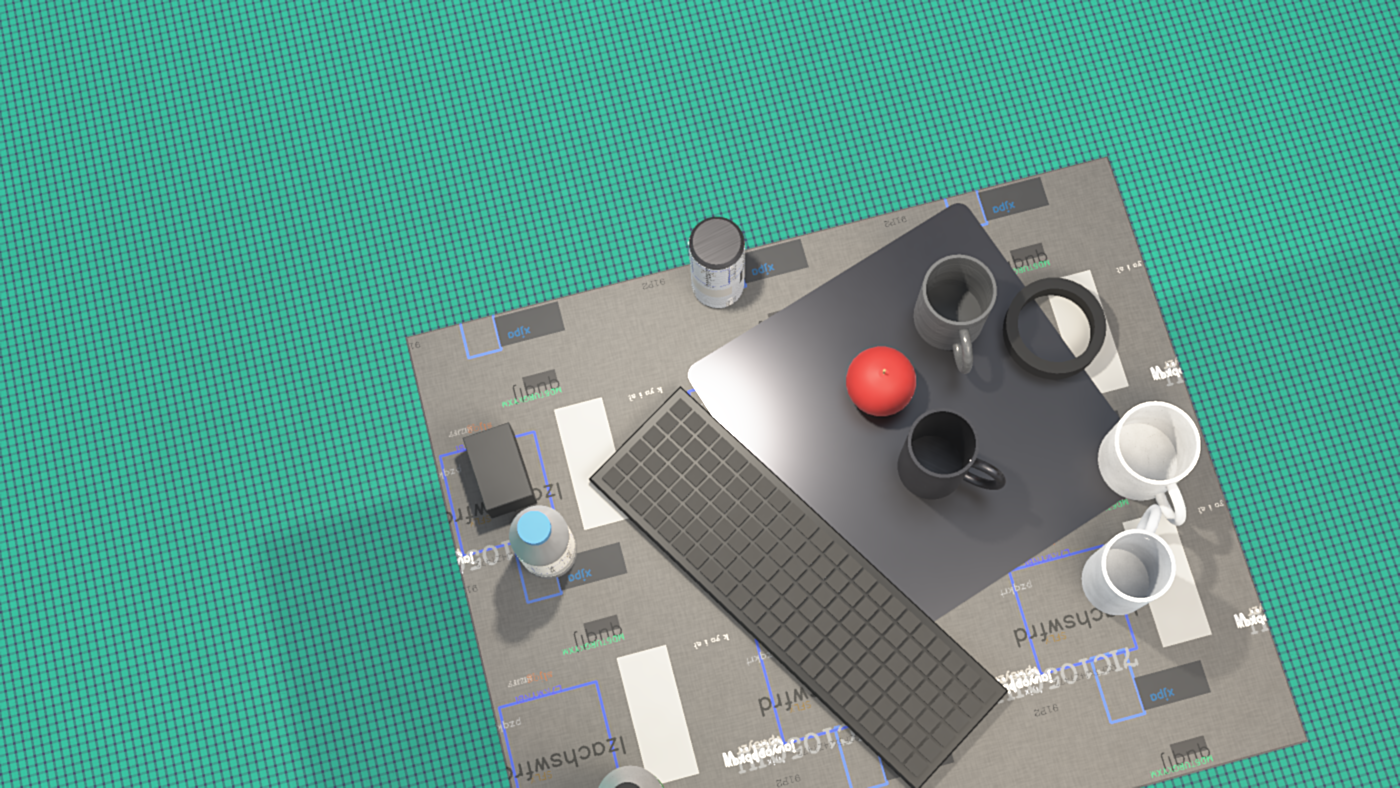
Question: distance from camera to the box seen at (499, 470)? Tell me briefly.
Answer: Roughly 1.74 m from the viewpoint.

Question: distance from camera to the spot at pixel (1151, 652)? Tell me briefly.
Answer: Roughly 1.73 m from the viewpoint.

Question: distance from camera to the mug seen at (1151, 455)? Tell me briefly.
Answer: Roughly 1.77 m from the viewpoint.

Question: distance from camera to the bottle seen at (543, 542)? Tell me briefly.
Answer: Roughly 1.64 m from the viewpoint.

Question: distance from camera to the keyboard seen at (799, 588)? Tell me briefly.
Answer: Roughly 1.73 m from the viewpoint.

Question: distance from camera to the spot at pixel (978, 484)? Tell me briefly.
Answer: Roughly 1.74 m from the viewpoint.

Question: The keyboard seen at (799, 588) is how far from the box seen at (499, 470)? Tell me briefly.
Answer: Around 0.31 m, point to point.

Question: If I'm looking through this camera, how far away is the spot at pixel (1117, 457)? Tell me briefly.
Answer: It's 1.70 m away.

